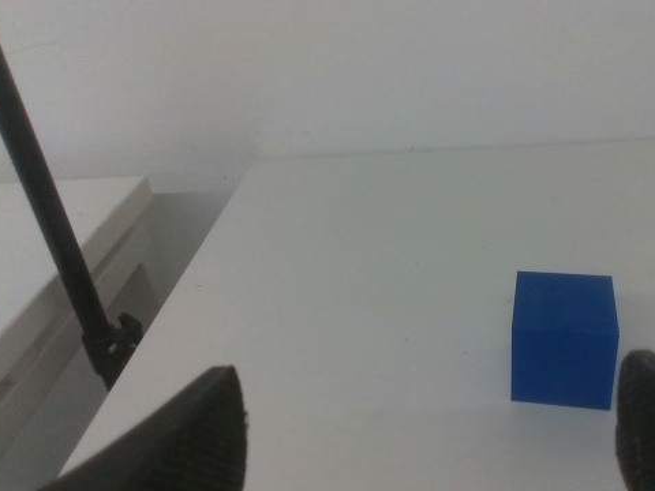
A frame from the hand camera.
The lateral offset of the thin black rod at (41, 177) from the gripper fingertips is 25 centimetres left.
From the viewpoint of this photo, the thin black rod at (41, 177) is 41 centimetres away.
